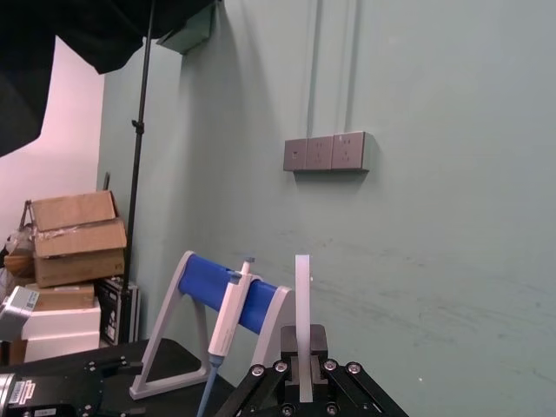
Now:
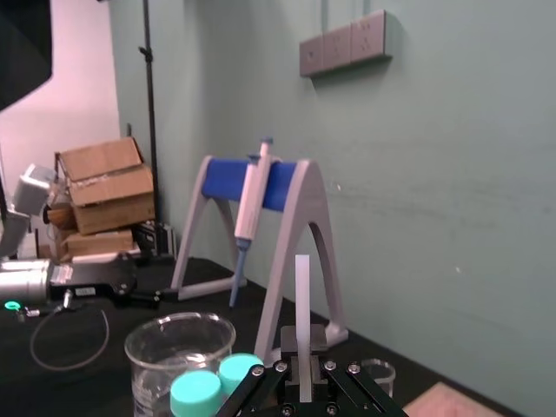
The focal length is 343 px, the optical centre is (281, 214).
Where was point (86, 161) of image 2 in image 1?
[58, 211]
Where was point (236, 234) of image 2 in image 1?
[210, 351]
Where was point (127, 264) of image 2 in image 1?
[94, 378]
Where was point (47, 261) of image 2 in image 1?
[10, 377]
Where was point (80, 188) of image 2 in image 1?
[46, 239]
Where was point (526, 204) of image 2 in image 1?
[482, 328]
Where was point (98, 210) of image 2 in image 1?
[62, 263]
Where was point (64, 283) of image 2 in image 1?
[24, 404]
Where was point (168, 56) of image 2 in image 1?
[159, 120]
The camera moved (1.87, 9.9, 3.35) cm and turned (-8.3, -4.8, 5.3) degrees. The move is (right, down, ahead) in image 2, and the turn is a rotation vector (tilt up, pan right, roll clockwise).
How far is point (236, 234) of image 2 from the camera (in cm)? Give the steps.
Match in image 1: (210, 351)
Lens distortion: small
Corrected for the turn = (210, 351) rotated by (8.3, 4.8, -5.3) degrees = (252, 299)
Shift in y = 299 − 234 = 65 px
Pixels from centre = 299 − 214 = 85 px
Depth = (focal length × move down − pixels from centre × move ahead) ÷ shift = (343 × 9.9 − 85 × 3.35) ÷ 65 = (3395.7 − 284.75) ÷ 65 = 3110.95 ÷ 65 = 47.9 cm
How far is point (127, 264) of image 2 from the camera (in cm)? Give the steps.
Match in image 1: (94, 378)
Lens distortion: small
Corrected for the turn = (94, 378) rotated by (8.3, 4.8, -5.3) degrees = (151, 329)
Shift in y = 329 − 264 = 65 px
Pixels from centre = 329 − 214 = 115 px
Depth = (focal length × move down − pixels from centre × move ahead) ÷ shift = (343 × 9.9 − 115 × 3.35) ÷ 65 = (3395.7 − 385.25) ÷ 65 = 3010.45 ÷ 65 = 46.3 cm
